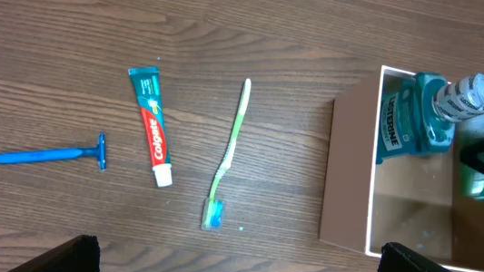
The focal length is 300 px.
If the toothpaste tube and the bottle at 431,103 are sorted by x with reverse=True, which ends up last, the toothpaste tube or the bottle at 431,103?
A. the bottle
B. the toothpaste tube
B
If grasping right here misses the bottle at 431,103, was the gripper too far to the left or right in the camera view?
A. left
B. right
A
